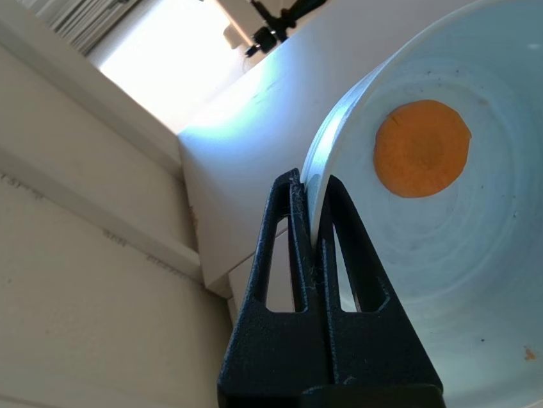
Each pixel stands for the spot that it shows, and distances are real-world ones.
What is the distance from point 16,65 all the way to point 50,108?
6.3 cm

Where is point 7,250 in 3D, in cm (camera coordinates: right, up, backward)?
(-20.9, -3.7, -32.5)

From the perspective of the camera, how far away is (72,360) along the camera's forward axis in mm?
313

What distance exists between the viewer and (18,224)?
0.349 metres

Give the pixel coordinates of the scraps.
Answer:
(422,148)

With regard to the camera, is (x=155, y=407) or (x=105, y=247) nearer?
(x=155, y=407)

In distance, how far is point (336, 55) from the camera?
596 mm

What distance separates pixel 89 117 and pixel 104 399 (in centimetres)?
40.4

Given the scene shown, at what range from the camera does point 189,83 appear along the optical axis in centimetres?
225.9

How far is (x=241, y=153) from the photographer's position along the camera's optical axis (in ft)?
1.997

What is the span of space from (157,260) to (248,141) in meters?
0.223

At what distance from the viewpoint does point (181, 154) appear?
72.0 centimetres

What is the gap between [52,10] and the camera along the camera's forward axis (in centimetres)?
361.3

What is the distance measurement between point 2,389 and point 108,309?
0.142 metres

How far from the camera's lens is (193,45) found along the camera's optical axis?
2.498 m

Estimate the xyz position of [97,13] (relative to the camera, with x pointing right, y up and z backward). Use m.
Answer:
(-1.567, 1.699, -3.705)

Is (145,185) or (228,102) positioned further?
(228,102)

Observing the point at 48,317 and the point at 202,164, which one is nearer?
the point at 48,317

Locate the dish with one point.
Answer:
(500, 237)
